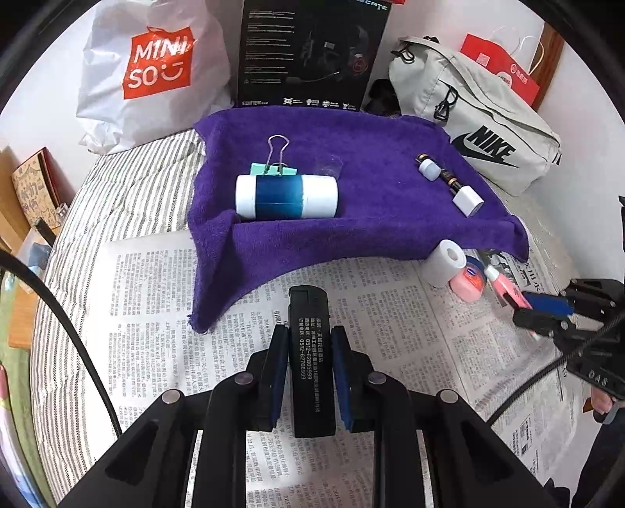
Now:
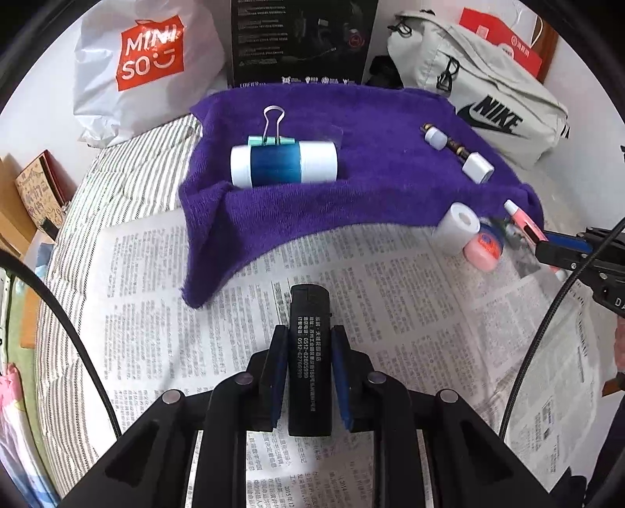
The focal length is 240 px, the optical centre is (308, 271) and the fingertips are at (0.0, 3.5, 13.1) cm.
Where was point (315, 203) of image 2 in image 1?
[314, 238]
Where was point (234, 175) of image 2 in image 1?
[238, 204]
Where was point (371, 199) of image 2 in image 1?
[367, 235]
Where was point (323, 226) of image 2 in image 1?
[320, 259]
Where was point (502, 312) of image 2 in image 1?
[483, 339]
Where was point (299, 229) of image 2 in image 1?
[299, 261]
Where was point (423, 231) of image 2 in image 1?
[413, 264]
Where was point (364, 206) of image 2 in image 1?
[360, 242]
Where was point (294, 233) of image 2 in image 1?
[294, 265]
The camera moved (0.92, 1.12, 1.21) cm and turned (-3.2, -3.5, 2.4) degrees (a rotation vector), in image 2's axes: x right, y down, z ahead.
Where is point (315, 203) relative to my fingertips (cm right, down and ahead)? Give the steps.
Same point in image 1: (314, 238)
Lens distortion: too large to triangulate
Depth by eye ≈ 14.2 cm
Right of the camera = (x - centre x) * depth / focal length = (315 - 308) * 14.2 / 240 = 0.4 cm
Down from the camera = (y - centre y) * depth / focal length = (203 - 271) * 14.2 / 240 = -4.0 cm
From the fingertips = (right, down, depth) - fingertips = (0.4, -4.0, 14.2) - (0.0, 3.5, 13.1) = (0.4, -7.5, 1.1) cm
Between the fingers? no
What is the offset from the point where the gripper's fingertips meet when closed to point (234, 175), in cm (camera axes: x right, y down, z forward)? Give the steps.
Same point in image 1: (238, 204)
Lens distortion: too large to triangulate
Depth by eye ≈ 15.0 cm
Right of the camera ≈ -5.1 cm
Down from the camera ≈ -6.6 cm
From the fingertips = (right, down, depth) - fingertips = (-5.1, -6.6, 15.0) - (0.0, 3.5, 13.1) = (-5.1, -10.1, 1.9) cm
Between the fingers? no
